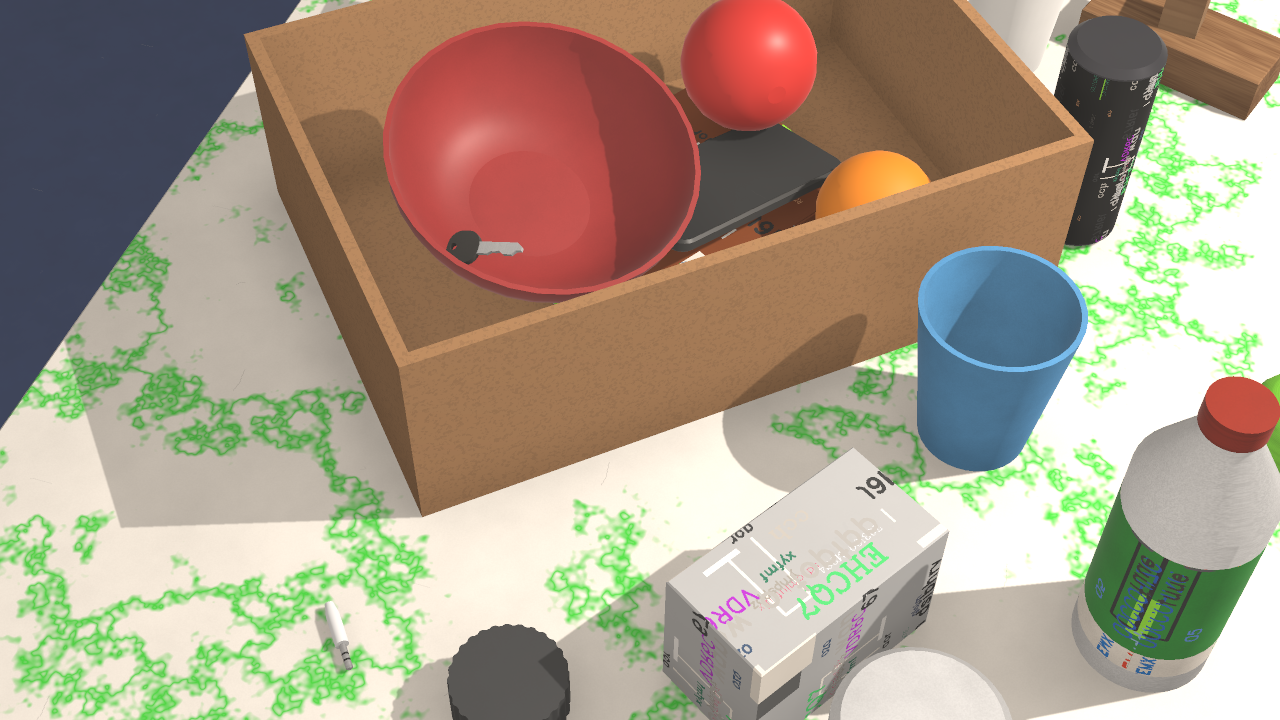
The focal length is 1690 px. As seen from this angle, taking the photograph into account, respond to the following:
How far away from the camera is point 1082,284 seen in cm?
97.4

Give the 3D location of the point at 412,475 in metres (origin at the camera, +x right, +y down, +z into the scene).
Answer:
(-0.114, 0.058, 0.850)

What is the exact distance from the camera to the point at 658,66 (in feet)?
3.499

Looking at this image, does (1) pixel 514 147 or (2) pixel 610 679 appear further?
(1) pixel 514 147

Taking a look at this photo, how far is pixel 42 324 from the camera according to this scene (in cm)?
213.6

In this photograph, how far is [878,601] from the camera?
2.497ft

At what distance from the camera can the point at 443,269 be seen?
97.4 centimetres

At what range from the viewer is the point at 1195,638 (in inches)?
30.23

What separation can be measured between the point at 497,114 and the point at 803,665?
0.366 metres

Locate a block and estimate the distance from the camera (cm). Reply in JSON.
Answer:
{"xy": [1209, 60], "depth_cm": 105.6}

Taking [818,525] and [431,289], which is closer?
[818,525]

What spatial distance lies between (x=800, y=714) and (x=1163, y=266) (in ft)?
1.231

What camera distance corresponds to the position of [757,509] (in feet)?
2.858

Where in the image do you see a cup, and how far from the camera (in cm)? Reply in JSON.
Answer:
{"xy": [996, 329], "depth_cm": 89.1}

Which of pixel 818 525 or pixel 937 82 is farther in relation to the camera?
pixel 937 82

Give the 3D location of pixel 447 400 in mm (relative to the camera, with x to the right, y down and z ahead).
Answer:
(-92, 19, 806)

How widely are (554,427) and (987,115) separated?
0.311 meters

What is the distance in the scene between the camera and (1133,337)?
0.949m

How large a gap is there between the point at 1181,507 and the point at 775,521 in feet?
0.579
